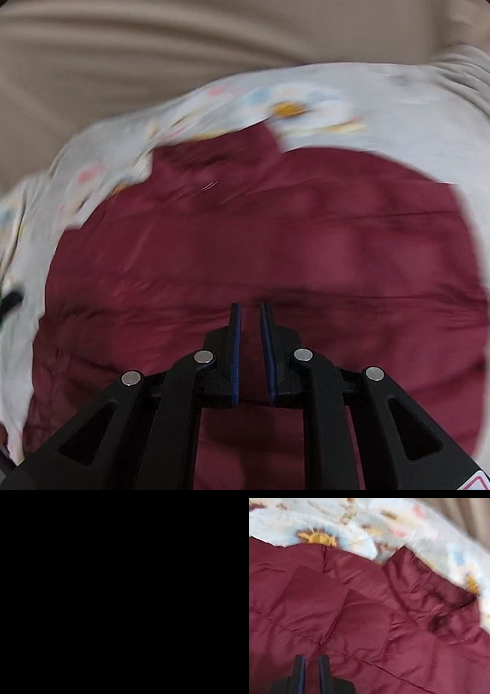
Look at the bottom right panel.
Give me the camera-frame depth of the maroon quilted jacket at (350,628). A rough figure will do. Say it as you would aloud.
two hundred eleven millimetres
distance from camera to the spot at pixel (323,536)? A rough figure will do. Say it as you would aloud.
three hundred thirty-eight millimetres
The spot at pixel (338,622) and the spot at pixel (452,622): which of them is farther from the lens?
the spot at pixel (452,622)
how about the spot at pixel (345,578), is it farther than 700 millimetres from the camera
no
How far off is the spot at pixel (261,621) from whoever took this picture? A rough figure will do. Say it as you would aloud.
one hundred eighty-five millimetres
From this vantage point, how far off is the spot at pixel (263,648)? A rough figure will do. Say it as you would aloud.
one hundred sixty-nine millimetres
